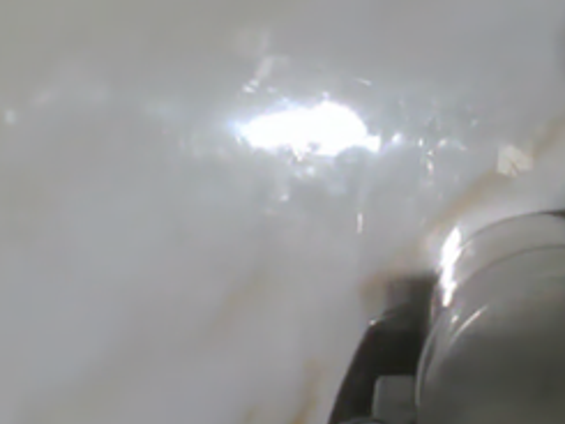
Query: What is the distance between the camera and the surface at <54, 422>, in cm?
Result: approx. 29.8cm
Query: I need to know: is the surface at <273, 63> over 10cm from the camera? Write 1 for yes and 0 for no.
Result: 1
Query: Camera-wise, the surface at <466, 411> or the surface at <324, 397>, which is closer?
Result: the surface at <466, 411>
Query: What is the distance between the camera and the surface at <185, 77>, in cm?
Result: approx. 28.4cm
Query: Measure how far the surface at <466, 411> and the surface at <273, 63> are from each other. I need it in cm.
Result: approx. 12.9cm
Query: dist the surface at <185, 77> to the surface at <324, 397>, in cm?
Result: approx. 9.4cm
